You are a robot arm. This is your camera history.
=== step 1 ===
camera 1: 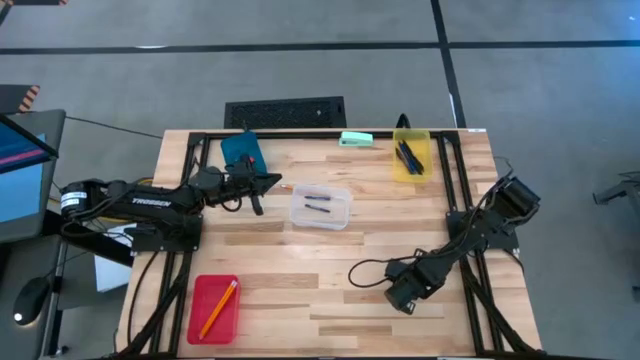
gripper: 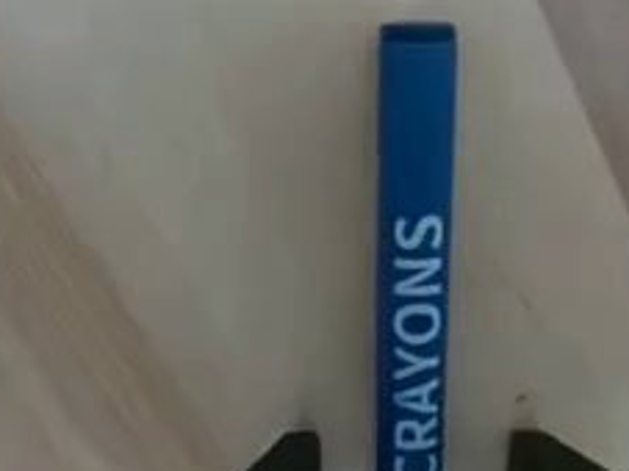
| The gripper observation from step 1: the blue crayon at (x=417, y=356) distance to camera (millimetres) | 92 |
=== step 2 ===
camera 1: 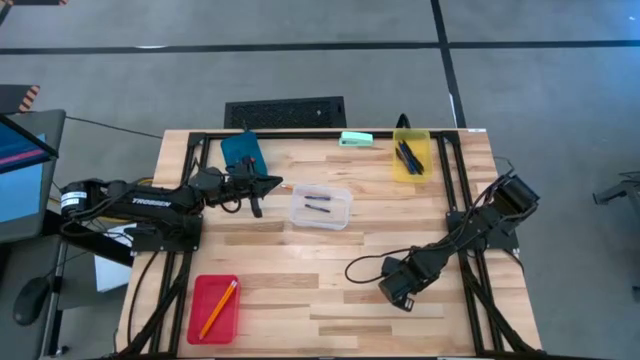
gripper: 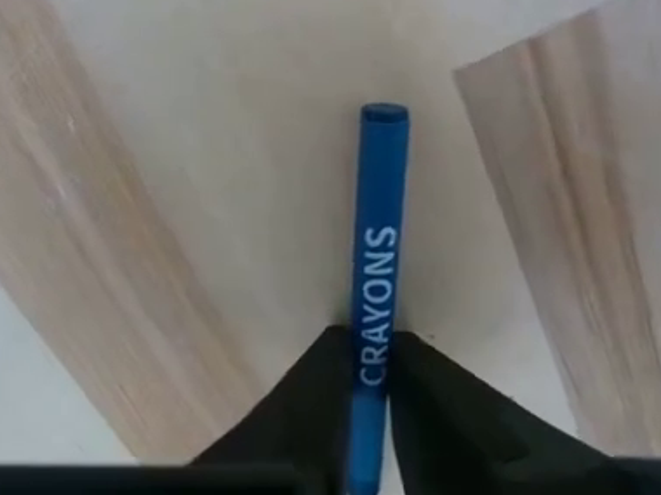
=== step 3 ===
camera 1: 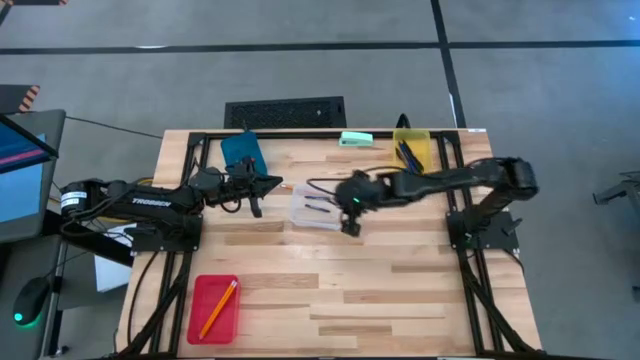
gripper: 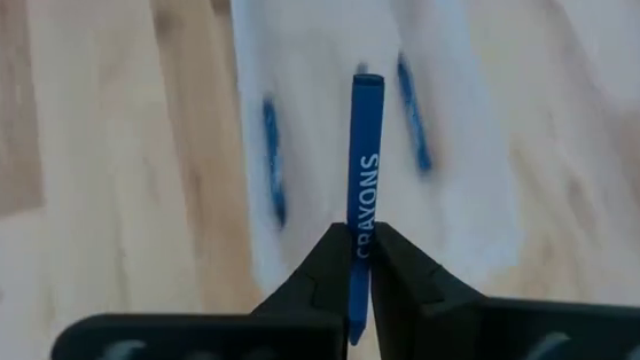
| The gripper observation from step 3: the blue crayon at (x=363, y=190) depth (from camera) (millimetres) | 93 |
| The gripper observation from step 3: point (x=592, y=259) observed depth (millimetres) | 245 |
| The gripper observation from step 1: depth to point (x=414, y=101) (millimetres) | 85 |
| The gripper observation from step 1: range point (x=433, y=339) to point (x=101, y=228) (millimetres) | 35 |
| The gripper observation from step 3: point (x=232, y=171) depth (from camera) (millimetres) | 245 |
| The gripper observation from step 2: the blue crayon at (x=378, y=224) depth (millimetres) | 85 |
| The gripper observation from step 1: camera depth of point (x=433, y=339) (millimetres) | 92 |
